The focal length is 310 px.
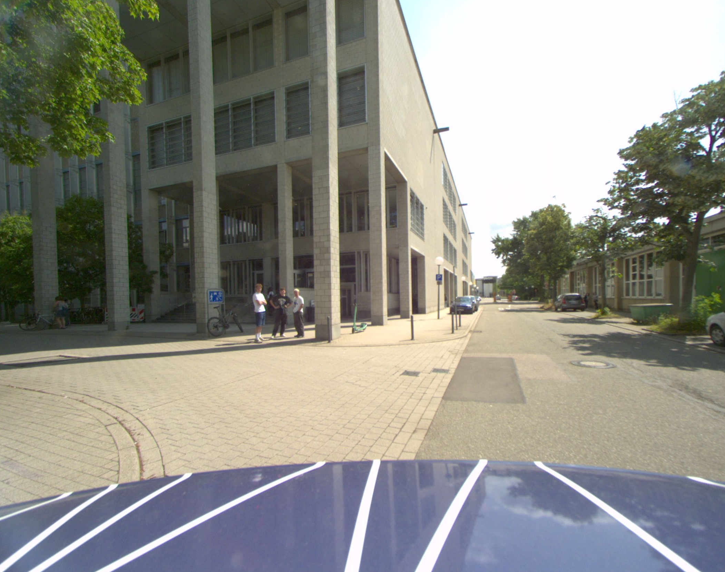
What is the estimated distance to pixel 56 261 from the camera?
57.1 ft

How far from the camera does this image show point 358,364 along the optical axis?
7683mm

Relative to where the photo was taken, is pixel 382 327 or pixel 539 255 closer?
pixel 382 327

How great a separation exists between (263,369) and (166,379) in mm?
1833

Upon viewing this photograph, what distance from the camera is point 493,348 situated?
9.59 meters

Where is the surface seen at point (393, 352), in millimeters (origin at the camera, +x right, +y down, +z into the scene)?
(960, 1962, 9152)

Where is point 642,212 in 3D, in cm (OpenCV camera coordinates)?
(1116, -291, 1210)

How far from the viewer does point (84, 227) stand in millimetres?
20657

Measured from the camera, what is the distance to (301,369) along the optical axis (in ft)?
23.5

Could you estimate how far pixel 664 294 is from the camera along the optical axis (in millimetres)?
17264

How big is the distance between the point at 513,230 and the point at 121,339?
67.9 m

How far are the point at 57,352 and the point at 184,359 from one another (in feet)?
15.3

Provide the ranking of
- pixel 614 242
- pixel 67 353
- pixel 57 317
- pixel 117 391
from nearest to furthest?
pixel 117 391 < pixel 67 353 < pixel 57 317 < pixel 614 242

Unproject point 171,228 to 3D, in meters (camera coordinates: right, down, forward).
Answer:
(-17.48, -5.21, 30.26)

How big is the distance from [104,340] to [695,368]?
1801 cm

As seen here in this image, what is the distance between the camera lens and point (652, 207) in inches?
468

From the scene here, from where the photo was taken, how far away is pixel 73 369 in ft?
23.2

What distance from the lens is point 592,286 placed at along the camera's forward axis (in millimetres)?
30977

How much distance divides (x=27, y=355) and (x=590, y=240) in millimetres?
24845

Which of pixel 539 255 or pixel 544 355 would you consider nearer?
pixel 544 355

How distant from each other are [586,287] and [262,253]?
1327 inches

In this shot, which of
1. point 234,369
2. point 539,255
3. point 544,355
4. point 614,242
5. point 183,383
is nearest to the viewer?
point 183,383
